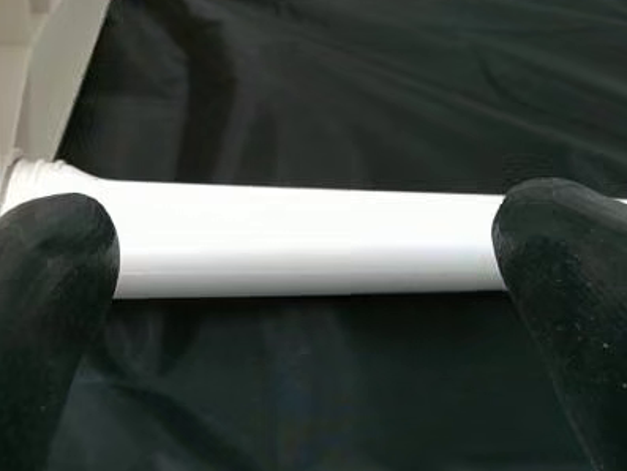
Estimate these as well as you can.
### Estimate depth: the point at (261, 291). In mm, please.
193 millimeters.

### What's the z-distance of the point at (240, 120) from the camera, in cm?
31.7 centimeters.

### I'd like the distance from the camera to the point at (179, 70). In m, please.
0.360 meters.

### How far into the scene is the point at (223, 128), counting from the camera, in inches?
12.2 inches.

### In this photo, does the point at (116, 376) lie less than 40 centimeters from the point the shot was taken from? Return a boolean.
True

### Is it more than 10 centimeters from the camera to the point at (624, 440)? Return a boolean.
False

